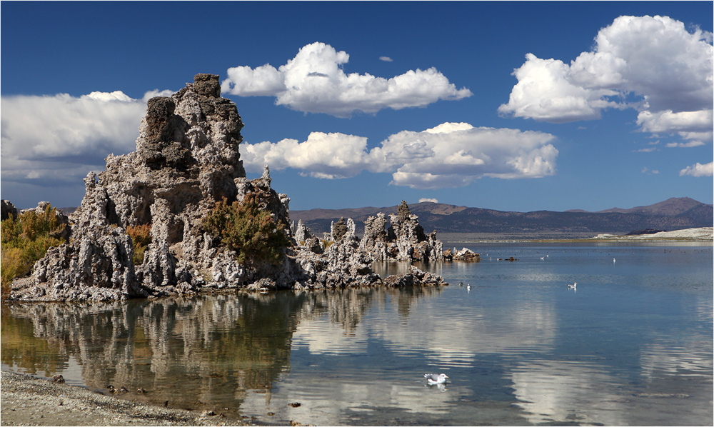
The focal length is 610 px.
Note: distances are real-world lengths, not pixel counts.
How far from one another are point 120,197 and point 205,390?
121ft

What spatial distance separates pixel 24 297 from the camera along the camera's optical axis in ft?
118

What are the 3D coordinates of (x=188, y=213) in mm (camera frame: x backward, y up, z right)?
(-48594, 28, -13328)

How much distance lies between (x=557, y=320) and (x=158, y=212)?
32103mm

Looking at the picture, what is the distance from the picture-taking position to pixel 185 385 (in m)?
16.9

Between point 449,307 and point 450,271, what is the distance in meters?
40.2

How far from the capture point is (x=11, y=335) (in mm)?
24641

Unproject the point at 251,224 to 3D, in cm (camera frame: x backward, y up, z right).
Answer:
(-4441, -80, -763)

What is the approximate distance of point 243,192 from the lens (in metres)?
51.3

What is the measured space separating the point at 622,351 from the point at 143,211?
3935cm

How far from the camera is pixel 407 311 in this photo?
34844mm

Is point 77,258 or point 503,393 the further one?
point 77,258

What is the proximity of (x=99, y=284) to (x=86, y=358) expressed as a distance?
18.3 m

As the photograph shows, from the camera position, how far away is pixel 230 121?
60.4 metres

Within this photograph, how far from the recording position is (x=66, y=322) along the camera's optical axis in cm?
2844

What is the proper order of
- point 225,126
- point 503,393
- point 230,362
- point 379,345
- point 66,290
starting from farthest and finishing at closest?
point 225,126, point 66,290, point 379,345, point 230,362, point 503,393

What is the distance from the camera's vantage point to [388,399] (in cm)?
1580

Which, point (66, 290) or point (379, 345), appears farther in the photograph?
point (66, 290)

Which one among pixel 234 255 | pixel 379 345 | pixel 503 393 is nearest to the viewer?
pixel 503 393

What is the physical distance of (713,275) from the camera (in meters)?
62.7

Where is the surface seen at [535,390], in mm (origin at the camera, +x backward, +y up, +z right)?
(-16766, -4852, 4891)

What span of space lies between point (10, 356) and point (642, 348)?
900 inches

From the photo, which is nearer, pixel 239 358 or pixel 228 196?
pixel 239 358
